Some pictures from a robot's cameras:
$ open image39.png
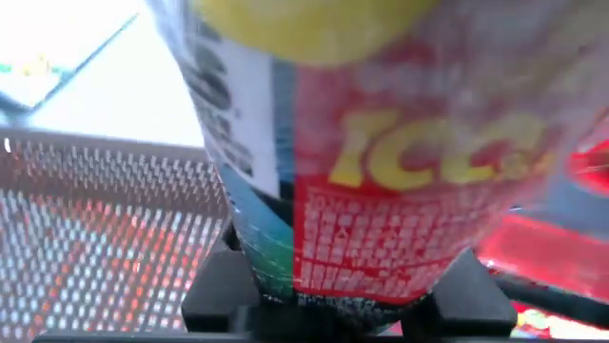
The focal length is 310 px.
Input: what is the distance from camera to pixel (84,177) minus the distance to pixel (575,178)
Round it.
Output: about 5 inches
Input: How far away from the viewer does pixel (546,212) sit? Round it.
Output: about 7 inches
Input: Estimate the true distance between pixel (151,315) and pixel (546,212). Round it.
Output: about 13 inches
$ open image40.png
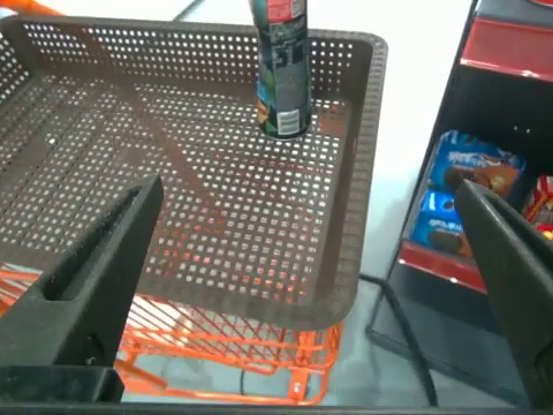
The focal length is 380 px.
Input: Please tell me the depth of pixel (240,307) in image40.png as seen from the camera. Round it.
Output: about 11 inches
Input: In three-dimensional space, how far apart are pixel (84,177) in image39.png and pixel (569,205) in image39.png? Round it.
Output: about 16 inches
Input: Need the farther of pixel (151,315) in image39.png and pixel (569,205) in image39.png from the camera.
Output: pixel (151,315) in image39.png
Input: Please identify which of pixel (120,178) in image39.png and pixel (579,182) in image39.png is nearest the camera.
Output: pixel (579,182) in image39.png
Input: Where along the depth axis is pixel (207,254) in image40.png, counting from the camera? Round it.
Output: about 15 inches
